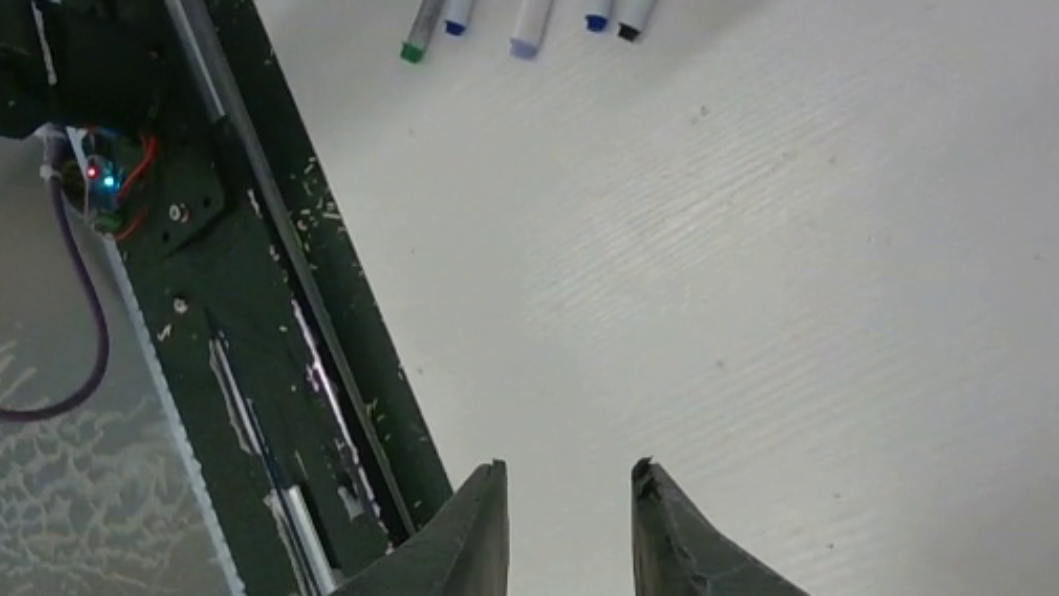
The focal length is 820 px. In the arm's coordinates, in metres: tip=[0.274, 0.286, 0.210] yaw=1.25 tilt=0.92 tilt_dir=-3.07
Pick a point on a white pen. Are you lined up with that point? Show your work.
White pen: pixel (634, 13)
Spot straight below the gripper: (795, 397)
Offset right in the image ≈ -0.068 m
Offset up in the image ≈ 0.159 m
Image right, in the arm's axes = (cos(yaw), sin(yaw)) = (cos(1.25), sin(1.25)) = (0.315, 0.949)
Image up, in the arm's axes = (-sin(yaw), cos(yaw)) = (-0.949, 0.315)
Move = offset right × image right + offset up × image up = -0.068 × (0.315, 0.949) + 0.159 × (-0.949, 0.315) = (-0.172, -0.014) m
Goal = tip + move = (0.274, 0.286) + (-0.172, -0.014) = (0.102, 0.272) m
Distance to move = √((-0.172)² + (-0.014)²) = 0.173 m
Lined up (within 0.02 m)? 0.173 ≥ 0.02, so no
